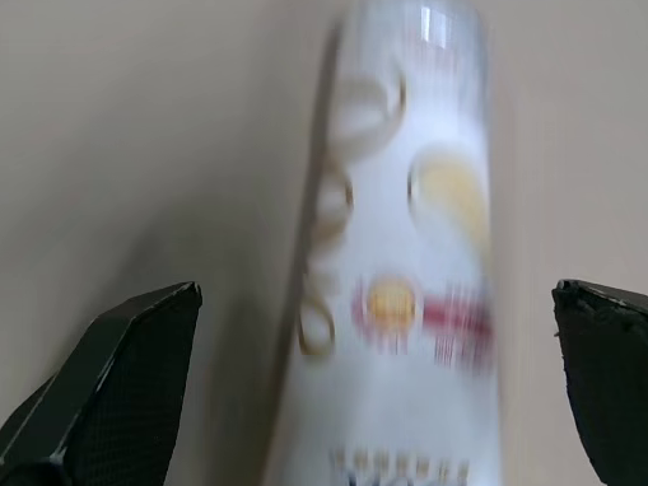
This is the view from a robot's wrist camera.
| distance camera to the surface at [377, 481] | 0.097 m |
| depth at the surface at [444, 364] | 0.110 m |
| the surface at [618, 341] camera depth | 0.077 m |
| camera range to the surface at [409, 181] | 0.127 m |
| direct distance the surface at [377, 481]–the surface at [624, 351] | 0.051 m |
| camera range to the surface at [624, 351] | 0.075 m |
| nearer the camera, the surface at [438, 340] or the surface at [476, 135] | the surface at [438, 340] |
